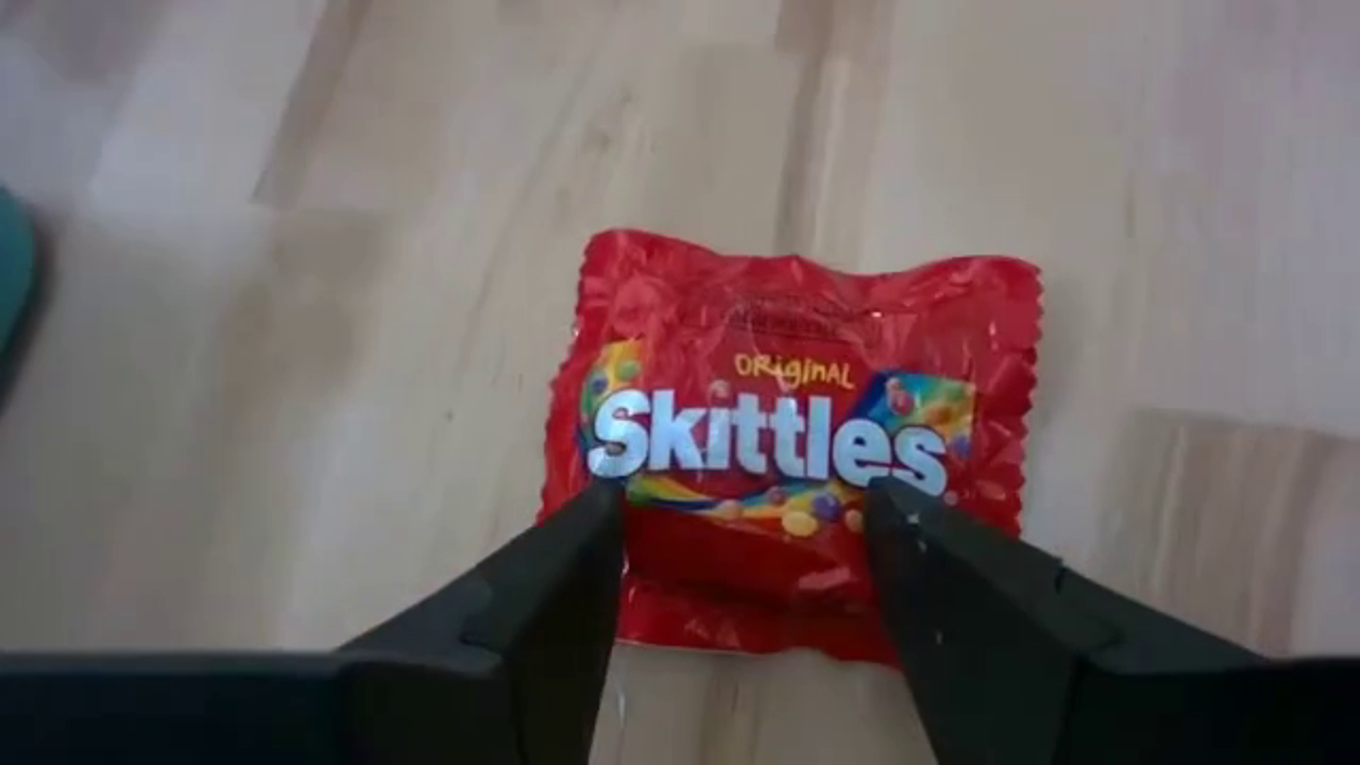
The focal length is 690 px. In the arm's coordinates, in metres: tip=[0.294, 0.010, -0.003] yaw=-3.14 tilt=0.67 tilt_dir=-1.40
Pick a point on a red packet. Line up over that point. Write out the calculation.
Red packet: at (797, 434)
Where the gripper would land: (749, 508)
Error right in the image ~ 0.008 m
Error up in the image ~ 0.011 m
Image right, in the arm's axes = (cos(yaw), sin(yaw)) = (cos(-3.14), sin(-3.14)) = (-1.000, -0.002)
Image up, in the arm's axes = (-sin(yaw), cos(yaw)) = (0.002, -1.000)
Move = error right * image right + error up * image up = 0.008 * (-1.000, -0.002) + 0.011 * (0.002, -1.000) = (-0.008, -0.011) m
Goal = tip + move = (0.294, 0.010) + (-0.008, -0.011) = (0.286, -0.001) m
Distance to move = sqrt((-0.008)**2 + (-0.011)**2) = 0.014 m
Lined up to begin with (within 0.02 m)? 0.014 < 0.02, so yes
